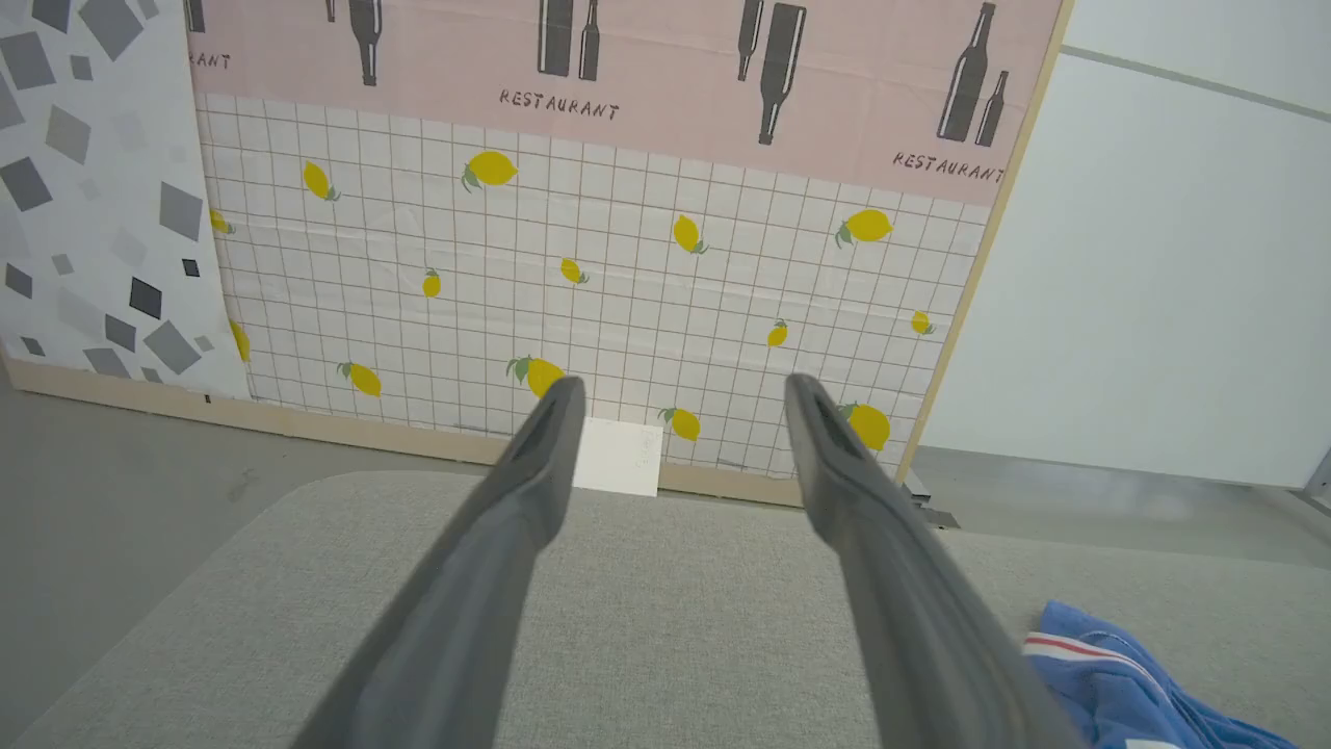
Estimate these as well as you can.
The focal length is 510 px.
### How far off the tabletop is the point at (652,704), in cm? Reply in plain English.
The point at (652,704) is 0.0 cm above the tabletop.

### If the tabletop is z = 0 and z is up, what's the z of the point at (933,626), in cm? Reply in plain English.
Measured up from the tabletop, the point at (933,626) is at 21.3 cm.

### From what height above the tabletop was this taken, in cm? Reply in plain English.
The lens's height over the tabletop is 25.9 cm.

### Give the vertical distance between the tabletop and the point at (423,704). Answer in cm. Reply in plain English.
The point at (423,704) is 20.5 cm above the tabletop.

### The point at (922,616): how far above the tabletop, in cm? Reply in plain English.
Relative to the tabletop, the height of the point at (922,616) is 21.3 cm.

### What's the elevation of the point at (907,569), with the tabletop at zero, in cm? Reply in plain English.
Measured up from the tabletop, the point at (907,569) is at 21.5 cm.

